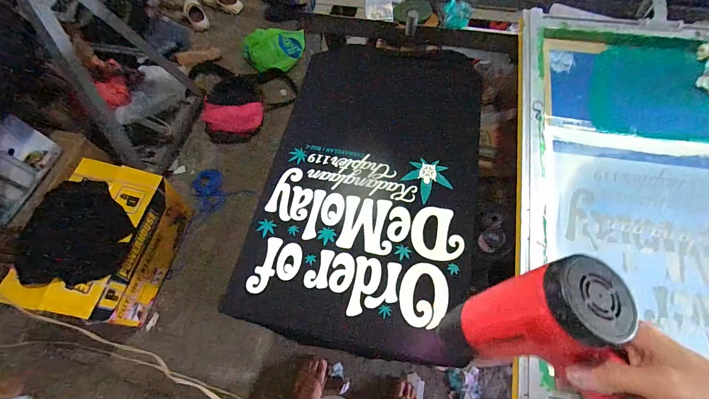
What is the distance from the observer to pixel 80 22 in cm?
140.8

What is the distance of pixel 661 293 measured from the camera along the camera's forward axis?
1.703ft

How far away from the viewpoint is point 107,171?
126.3 centimetres

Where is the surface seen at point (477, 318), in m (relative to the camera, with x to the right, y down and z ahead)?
(0.128, 0.124, 0.338)

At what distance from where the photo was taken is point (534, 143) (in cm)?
59.4

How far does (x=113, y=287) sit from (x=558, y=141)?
139.5 cm

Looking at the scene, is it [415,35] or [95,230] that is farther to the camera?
[95,230]

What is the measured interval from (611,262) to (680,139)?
297 millimetres

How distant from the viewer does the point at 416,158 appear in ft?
2.188

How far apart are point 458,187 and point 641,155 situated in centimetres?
33.5

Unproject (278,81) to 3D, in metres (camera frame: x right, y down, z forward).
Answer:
(-0.472, -0.735, 2.026)

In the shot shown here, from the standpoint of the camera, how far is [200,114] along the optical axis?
5.967 feet

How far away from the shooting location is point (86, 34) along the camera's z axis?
4.717 feet

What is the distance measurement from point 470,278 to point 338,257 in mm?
230

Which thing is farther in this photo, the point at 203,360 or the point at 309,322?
the point at 203,360

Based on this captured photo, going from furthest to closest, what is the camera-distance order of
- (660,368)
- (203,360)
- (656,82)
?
(203,360)
(656,82)
(660,368)

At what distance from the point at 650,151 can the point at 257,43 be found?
78.89 inches

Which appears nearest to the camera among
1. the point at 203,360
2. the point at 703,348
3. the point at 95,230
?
the point at 703,348

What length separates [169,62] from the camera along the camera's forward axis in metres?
1.993

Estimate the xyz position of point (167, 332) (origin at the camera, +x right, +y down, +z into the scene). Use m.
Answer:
(-0.813, 0.575, 1.410)

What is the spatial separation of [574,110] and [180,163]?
179.4cm

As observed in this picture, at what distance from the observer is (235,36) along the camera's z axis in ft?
8.327
